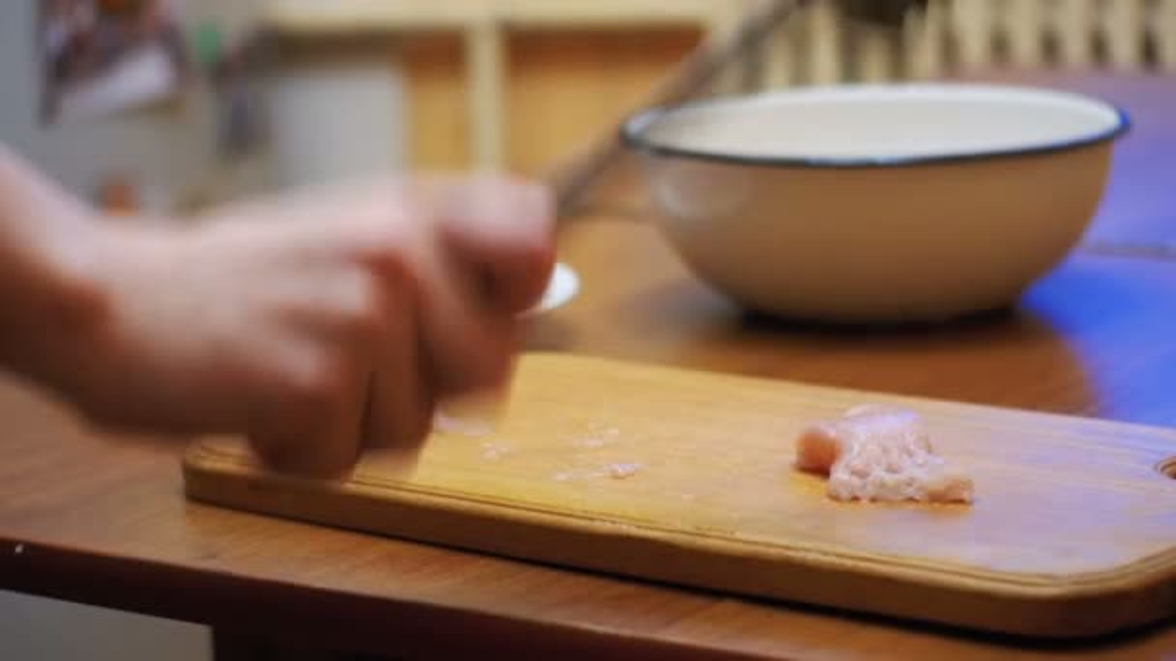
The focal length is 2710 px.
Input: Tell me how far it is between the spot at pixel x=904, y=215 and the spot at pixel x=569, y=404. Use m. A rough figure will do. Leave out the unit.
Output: 0.2
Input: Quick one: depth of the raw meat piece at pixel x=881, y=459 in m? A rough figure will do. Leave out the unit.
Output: 1.1
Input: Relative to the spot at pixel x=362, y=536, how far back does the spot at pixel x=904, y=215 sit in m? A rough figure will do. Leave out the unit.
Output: 0.2
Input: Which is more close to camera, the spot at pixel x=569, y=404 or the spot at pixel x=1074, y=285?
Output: spot at pixel x=569, y=404
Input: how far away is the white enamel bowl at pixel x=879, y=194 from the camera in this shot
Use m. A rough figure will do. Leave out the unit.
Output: 1.3
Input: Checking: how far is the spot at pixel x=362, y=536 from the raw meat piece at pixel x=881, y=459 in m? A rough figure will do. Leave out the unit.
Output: 0.2
